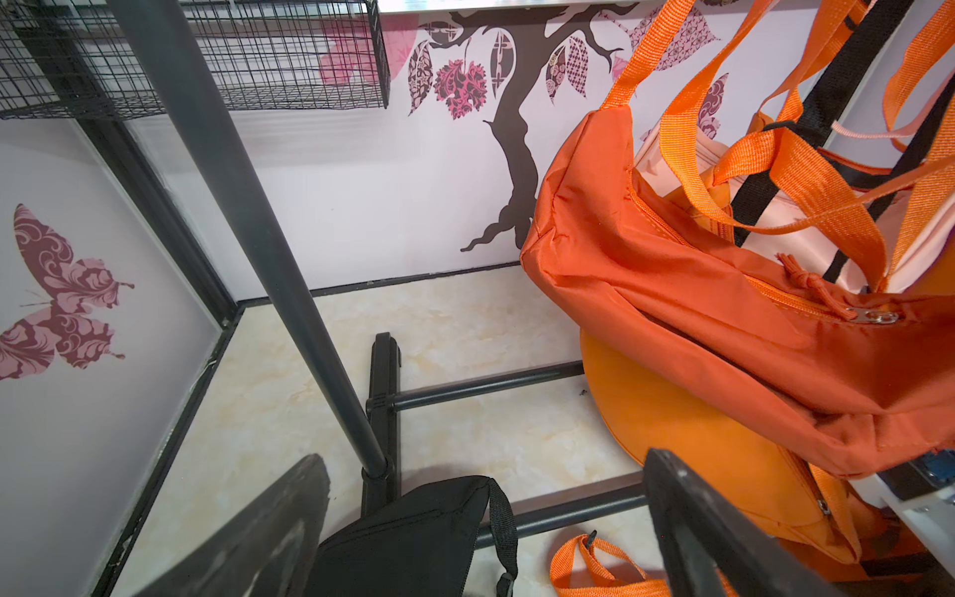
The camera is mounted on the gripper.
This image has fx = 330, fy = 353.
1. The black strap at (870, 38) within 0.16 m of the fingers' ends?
Nope.
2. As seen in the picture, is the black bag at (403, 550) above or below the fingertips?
Below.
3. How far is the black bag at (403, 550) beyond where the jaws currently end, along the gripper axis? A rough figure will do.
4 in.
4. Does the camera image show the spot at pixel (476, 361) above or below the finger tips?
Above.
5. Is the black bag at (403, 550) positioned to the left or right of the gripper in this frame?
Left.
